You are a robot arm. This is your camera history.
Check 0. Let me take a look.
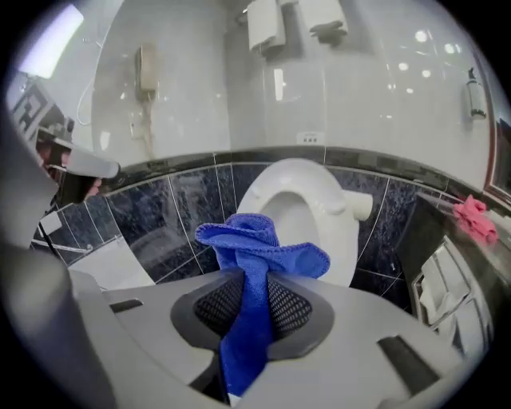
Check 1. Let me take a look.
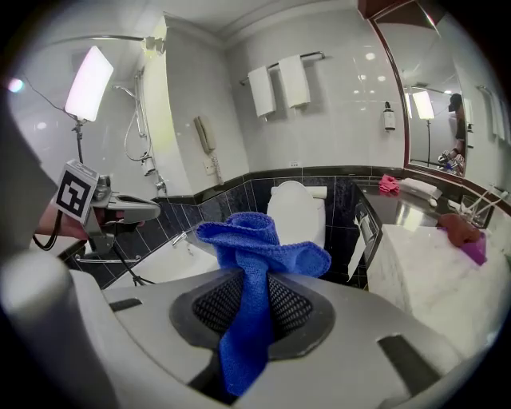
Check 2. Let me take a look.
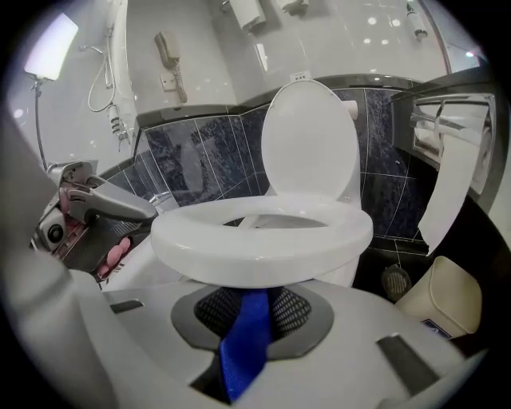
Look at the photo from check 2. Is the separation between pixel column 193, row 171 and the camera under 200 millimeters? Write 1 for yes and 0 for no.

0

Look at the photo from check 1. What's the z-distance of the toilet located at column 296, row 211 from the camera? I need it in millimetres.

735 millimeters

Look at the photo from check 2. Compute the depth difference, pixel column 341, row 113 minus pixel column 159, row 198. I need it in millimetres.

-387 millimeters

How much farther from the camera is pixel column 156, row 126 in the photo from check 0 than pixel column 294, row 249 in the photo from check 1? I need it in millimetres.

203 millimeters

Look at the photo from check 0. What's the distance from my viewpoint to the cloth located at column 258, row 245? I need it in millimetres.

94 millimeters

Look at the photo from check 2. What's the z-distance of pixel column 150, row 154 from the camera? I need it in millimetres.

343 millimeters

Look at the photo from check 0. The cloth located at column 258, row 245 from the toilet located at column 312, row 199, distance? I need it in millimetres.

180 millimeters

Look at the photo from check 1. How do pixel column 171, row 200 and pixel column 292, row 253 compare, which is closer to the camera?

pixel column 292, row 253

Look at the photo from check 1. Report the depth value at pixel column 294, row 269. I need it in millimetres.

100 millimeters

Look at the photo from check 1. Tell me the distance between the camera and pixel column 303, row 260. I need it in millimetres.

105 millimeters

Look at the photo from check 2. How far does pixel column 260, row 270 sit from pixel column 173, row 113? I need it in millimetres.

614 millimeters

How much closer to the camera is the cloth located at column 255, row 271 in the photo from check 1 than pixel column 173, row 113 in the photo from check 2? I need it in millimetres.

265 millimeters

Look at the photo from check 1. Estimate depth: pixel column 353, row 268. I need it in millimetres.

445 millimeters

